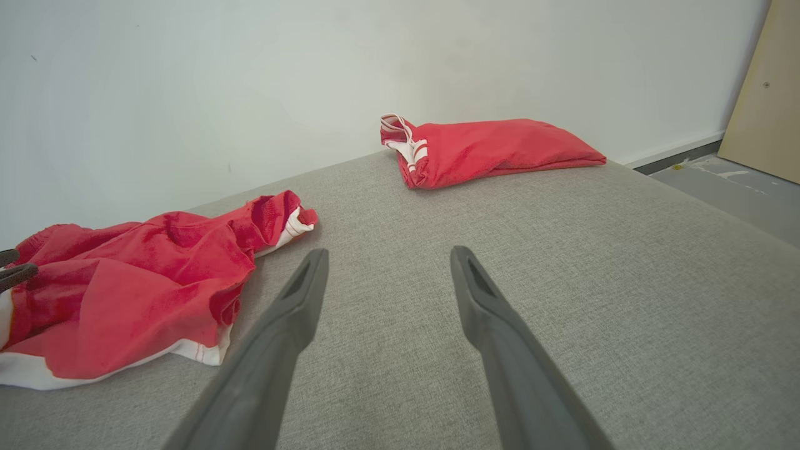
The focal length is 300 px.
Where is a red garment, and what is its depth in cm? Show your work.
Position in the image: (451, 154)
Opposite edges: (397, 151), (605, 158)
Span in the image = sqrt((605 - 397)^2 + (158 - 151)^2) = 208 px
Real span: about 22.5 cm
Distance = focal length * real span / span in the image = 300 * 22.5 / 208 = 32.5 cm
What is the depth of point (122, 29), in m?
0.430
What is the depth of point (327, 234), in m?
0.280
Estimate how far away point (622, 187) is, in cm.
27.4
